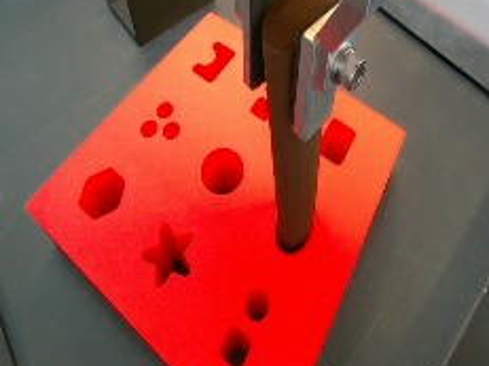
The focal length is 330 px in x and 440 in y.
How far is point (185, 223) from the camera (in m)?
0.252
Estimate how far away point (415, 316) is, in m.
0.274
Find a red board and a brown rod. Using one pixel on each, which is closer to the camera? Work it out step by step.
Red board: at (168, 208), depth ≈ 25.7 cm
Brown rod: at (295, 159), depth ≈ 17.0 cm
Compare the depths: 17.0 < 25.7
Answer: brown rod
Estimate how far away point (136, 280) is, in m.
0.231
